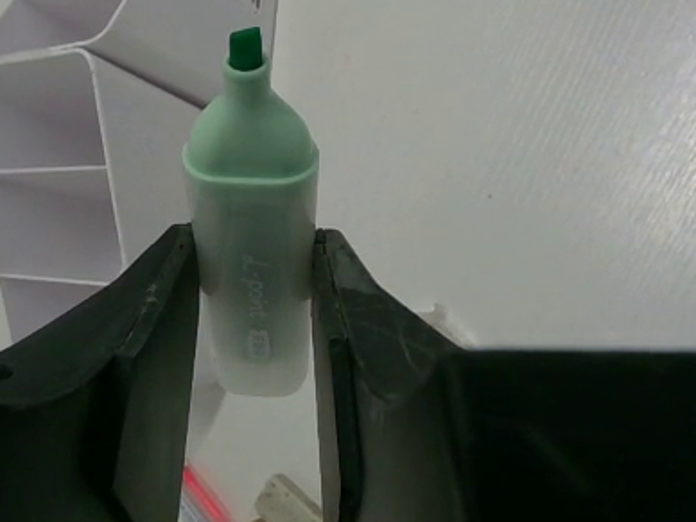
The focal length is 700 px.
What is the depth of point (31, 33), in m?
0.37
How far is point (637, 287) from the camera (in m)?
0.29
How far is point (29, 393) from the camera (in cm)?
6.5
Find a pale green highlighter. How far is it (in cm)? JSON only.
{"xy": [250, 156], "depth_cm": 11.8}
